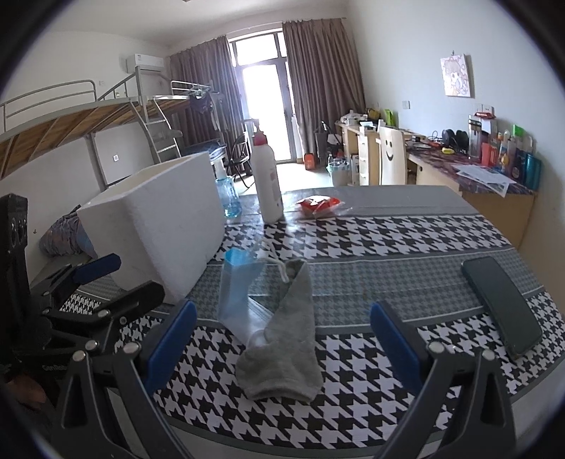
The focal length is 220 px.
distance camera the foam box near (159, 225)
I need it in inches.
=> 8.7
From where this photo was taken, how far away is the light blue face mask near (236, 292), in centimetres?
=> 21.8
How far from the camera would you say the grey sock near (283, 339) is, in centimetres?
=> 18.2
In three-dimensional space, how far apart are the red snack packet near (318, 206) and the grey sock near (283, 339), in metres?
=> 0.275
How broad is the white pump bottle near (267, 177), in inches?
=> 1.7
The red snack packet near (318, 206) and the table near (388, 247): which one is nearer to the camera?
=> table
